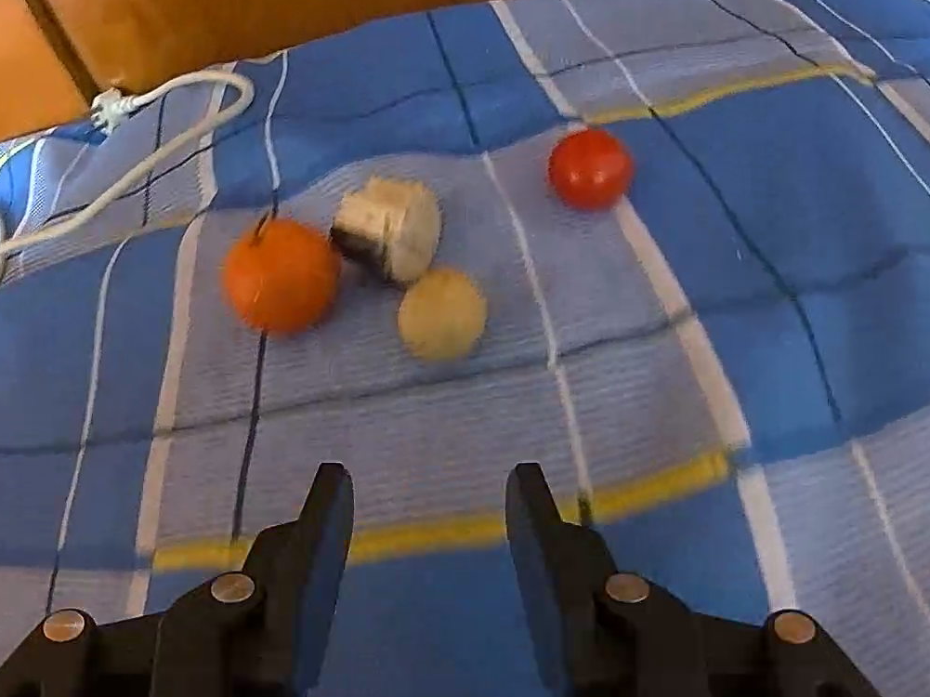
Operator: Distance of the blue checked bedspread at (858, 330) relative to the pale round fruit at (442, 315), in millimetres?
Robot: 125 millimetres
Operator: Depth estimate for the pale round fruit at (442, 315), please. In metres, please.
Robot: 0.156 metres
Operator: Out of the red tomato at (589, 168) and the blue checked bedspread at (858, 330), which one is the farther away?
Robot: the red tomato
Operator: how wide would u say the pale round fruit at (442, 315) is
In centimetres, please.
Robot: 2.5 centimetres
